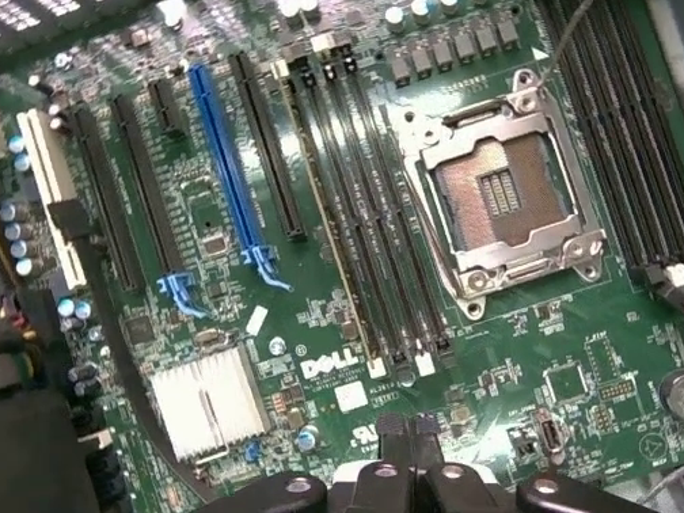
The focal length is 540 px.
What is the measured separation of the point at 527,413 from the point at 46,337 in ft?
0.73

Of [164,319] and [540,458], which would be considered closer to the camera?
[540,458]

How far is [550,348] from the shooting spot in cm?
23.9

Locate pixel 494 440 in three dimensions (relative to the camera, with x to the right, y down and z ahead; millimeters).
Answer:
(70, 85, 240)

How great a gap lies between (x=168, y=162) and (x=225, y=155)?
0.109ft

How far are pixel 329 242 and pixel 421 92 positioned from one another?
0.269 ft

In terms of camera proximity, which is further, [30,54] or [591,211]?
[30,54]

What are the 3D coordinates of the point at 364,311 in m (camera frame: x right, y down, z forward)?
(0.011, 0.025, 0.246)

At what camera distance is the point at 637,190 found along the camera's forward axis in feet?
0.76

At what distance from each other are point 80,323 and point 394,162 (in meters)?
0.17

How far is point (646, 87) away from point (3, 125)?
1.006 feet

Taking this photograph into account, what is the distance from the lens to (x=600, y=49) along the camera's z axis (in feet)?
0.78

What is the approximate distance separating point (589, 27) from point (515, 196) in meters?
0.09

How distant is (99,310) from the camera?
250 mm

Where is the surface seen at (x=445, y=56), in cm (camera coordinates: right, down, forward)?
(4.7, -9.1, 24.1)

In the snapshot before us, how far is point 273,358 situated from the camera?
254 millimetres

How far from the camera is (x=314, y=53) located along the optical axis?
0.787ft

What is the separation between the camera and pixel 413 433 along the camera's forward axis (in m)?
0.14

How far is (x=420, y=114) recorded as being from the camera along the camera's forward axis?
0.25 metres

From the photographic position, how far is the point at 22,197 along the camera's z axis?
0.27 meters
